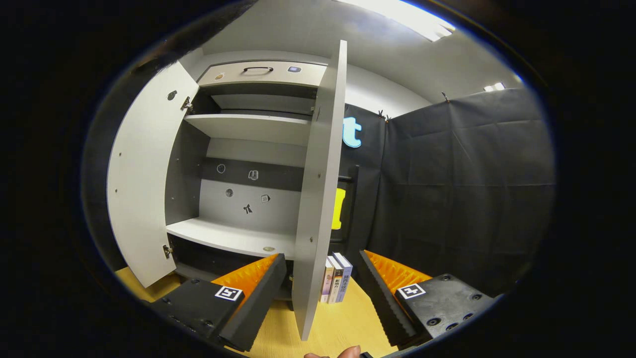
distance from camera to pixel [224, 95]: 19.4 inches.
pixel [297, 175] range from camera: 29.9 inches.
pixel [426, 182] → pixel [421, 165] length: 5.5 inches.
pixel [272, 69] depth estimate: 16.9 inches.
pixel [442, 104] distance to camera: 29.0 inches.
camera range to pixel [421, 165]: 35.4 inches.
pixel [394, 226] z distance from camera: 40.0 inches.
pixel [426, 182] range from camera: 33.5 inches.
